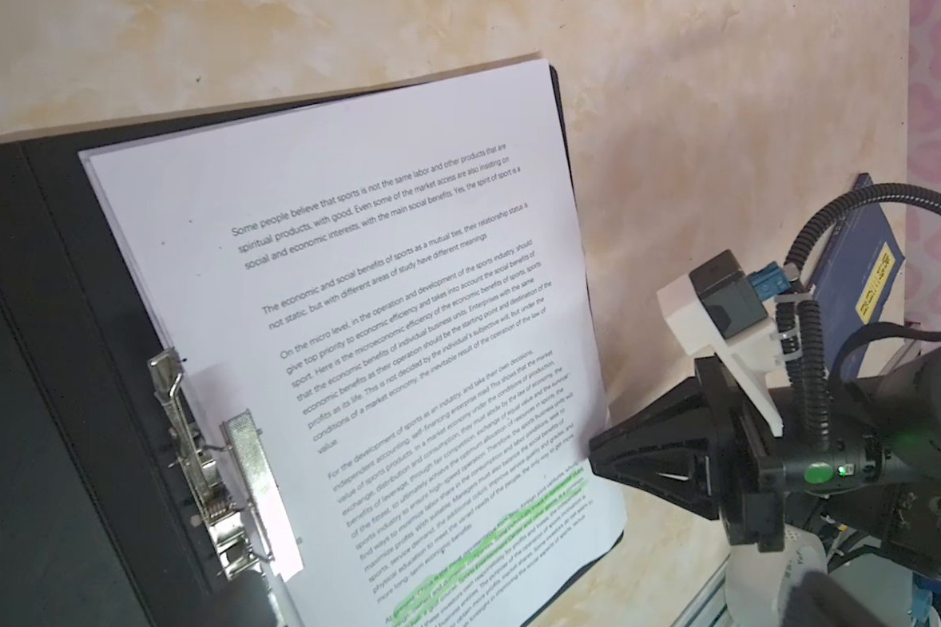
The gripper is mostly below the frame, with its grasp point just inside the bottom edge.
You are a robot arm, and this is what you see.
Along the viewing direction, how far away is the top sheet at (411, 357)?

About 26.7 centimeters

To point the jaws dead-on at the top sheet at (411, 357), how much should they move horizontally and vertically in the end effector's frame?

Left by 5.5 centimeters, down by 5.7 centimeters

